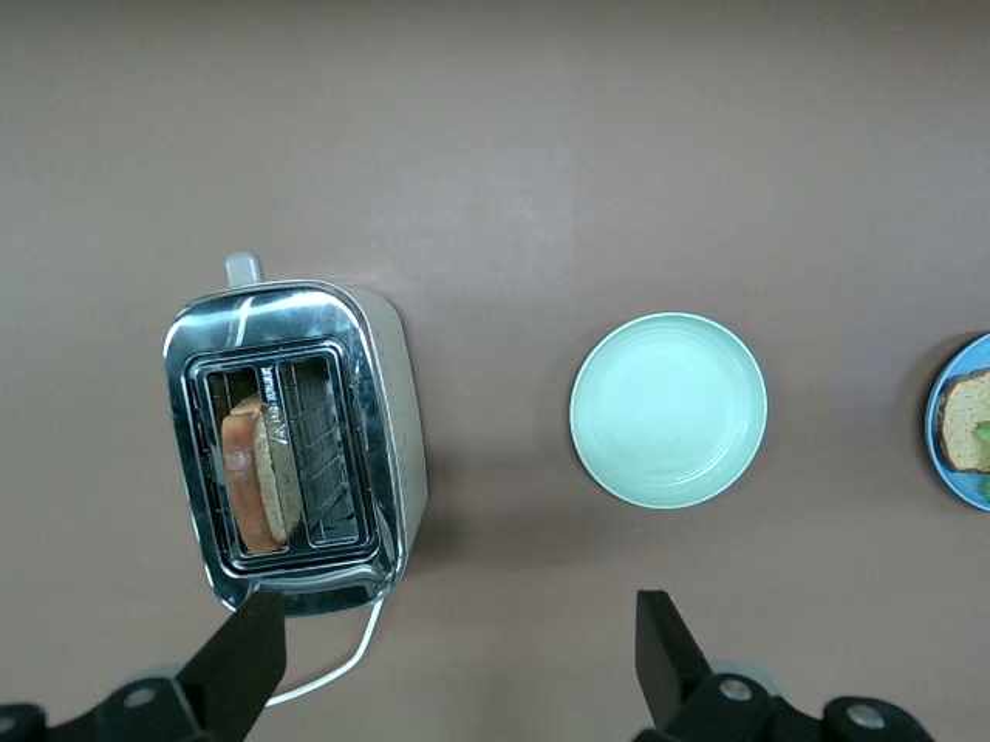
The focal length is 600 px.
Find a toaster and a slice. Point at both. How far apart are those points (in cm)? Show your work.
Toaster: at (314, 347), depth ≈ 42.2 cm
Slice: at (964, 410), depth ≈ 60.5 cm
Difference in the image plane ≈ 60.6 cm
Depth difference = 60.5 - 42.2 = 18.3 cm
Distance = √(difference in the image plane² + depth difference²) = √(60.6² + 18.3²) = 63.3 cm
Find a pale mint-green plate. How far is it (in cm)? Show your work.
Position in the image: (669, 401)
Opposite edges: (571, 410), (766, 410)
Size in the image = 766 - 571 = 195 px
True size ≈ 19.6 cm
Depth = focal length × true size / size in the image = 600 × 19.6 / 195 = 60.3 cm
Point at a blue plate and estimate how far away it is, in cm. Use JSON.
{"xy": [964, 362], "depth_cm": 60.2}
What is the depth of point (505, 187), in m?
0.59
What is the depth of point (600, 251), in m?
0.60
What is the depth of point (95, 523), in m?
0.62
